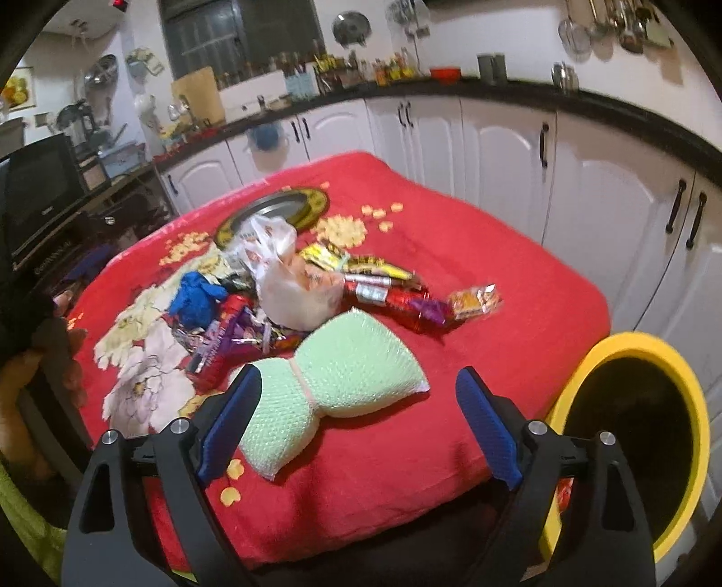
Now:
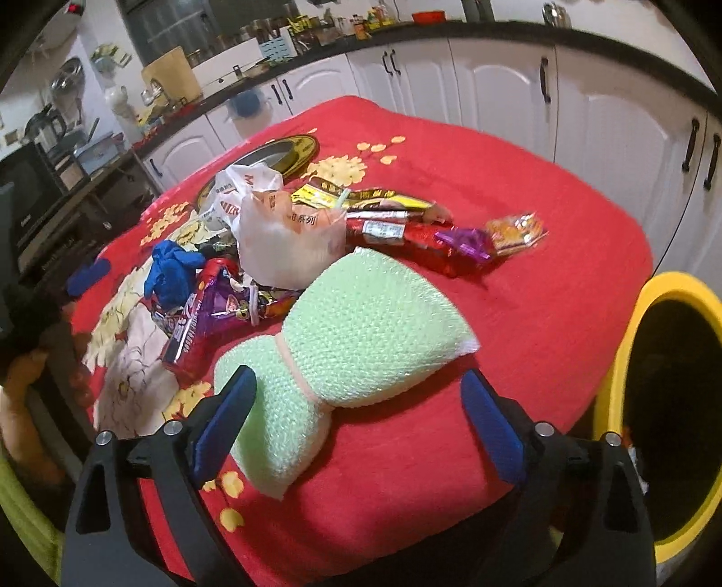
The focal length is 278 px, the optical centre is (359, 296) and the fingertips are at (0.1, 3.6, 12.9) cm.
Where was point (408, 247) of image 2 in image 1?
[388, 308]
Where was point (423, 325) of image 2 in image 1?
[391, 367]
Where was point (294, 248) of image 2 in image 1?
[303, 301]
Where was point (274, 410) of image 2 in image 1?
[285, 408]
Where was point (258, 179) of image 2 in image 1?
[276, 231]
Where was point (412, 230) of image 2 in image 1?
[393, 295]
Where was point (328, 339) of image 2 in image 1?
[329, 367]
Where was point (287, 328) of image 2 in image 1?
[299, 356]
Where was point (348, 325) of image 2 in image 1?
[343, 360]
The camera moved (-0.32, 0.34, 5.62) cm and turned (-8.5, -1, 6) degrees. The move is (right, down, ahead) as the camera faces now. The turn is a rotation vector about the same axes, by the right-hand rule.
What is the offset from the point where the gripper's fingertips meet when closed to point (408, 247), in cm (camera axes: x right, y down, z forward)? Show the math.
Same point in image 1: (388, 308)
Lens distortion: too large to triangulate
Depth ~ 16.9 cm
Right of the camera = (x - centre x) * depth / focal length = (408 - 359) * 16.9 / 278 = 3.0 cm
Down from the camera = (y - centre y) * depth / focal length = (247 - 296) * 16.9 / 278 = -3.0 cm
From the fingertips = (right, down, depth) - fingertips = (3.0, -3.0, 16.9) - (0.1, 3.6, 12.9) = (2.9, -6.6, 4.0) cm
Would closing now pinch that exact spot? no
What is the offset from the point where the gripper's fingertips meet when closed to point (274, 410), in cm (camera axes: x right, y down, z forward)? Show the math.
Same point in image 1: (285, 408)
Lens distortion: too large to triangulate
Depth ~ 10.5 cm
Right of the camera ~ -3.5 cm
Down from the camera ~ 4.8 cm
From the fingertips = (right, down, depth) - fingertips = (-3.5, 4.8, 10.5) - (0.1, 3.6, 12.9) = (-3.6, 1.2, -2.4) cm
Would closing now pinch that exact spot? maybe
